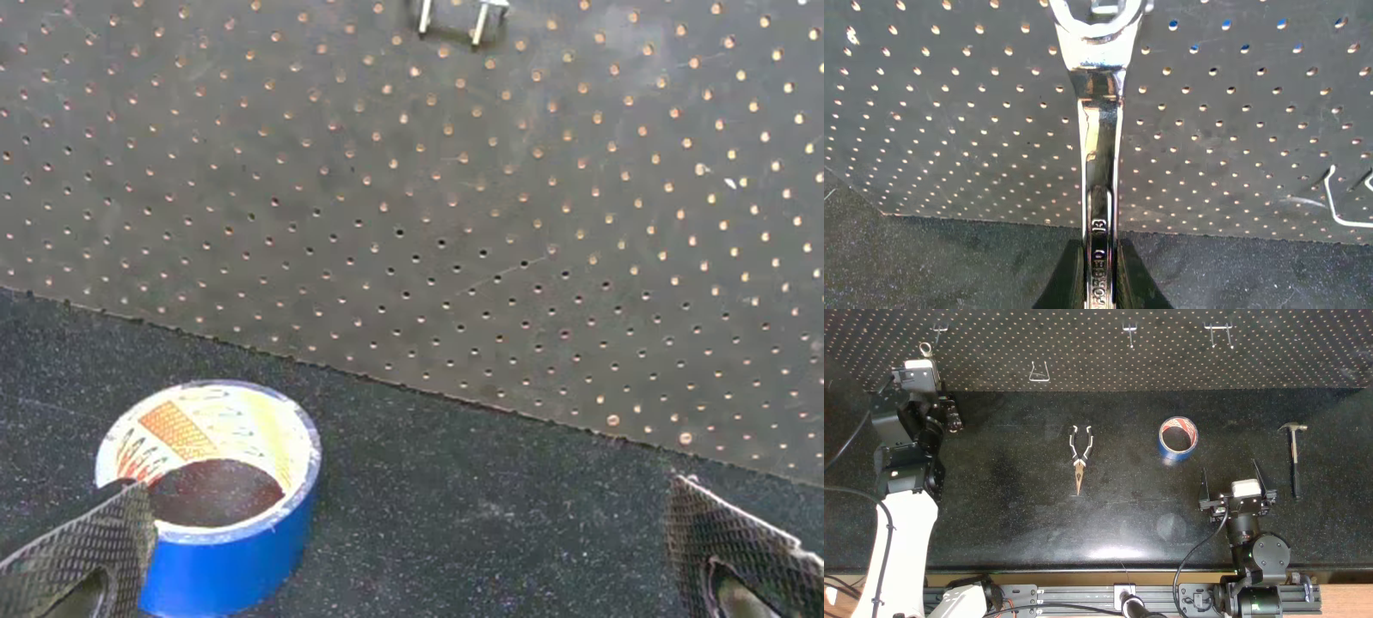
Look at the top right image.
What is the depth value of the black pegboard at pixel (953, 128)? I'd estimate 21.4 centimeters.
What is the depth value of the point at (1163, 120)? I'd estimate 18.8 centimeters.
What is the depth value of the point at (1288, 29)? I'd estimate 13.6 centimeters.
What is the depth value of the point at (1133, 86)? I'd estimate 17.1 centimeters.
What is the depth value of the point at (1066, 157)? I'd estimate 22.7 centimeters.
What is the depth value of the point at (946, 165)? I'd estimate 24.9 centimeters.
